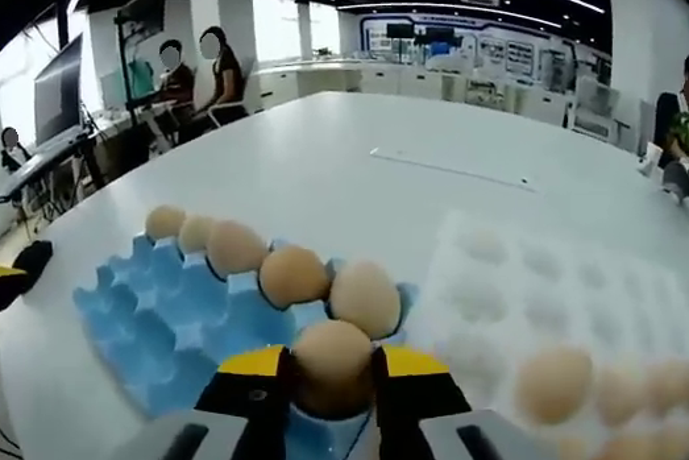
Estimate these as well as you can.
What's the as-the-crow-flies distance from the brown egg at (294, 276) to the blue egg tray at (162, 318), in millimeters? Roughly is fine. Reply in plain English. A straight line from the brown egg at (294, 276) to the blue egg tray at (162, 318) would be 91 millimeters long.
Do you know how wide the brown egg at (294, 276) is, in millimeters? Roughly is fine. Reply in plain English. A gripper closing on the brown egg at (294, 276) needs an opening of about 38 millimeters.
